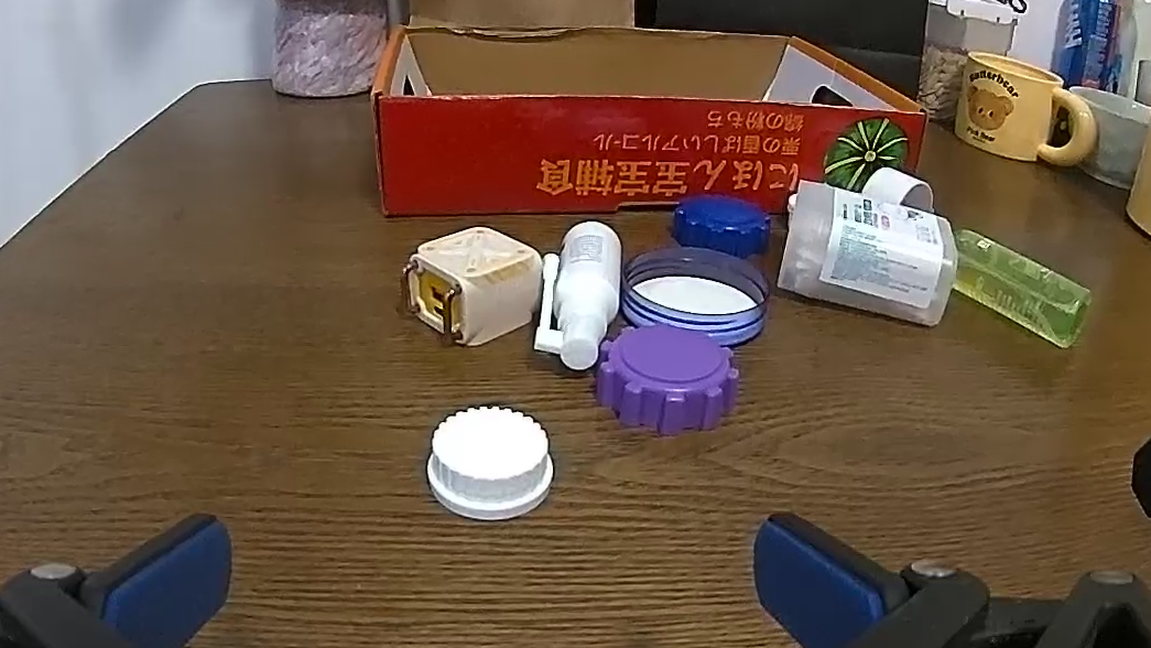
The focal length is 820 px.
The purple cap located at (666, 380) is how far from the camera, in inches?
Its depth is about 11.6 in.
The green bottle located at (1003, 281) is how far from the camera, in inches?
Its depth is about 14.2 in.
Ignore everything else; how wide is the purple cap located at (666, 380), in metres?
Approximately 0.054 m.
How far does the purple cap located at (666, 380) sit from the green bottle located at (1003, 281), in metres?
About 0.211 m, straight-line.
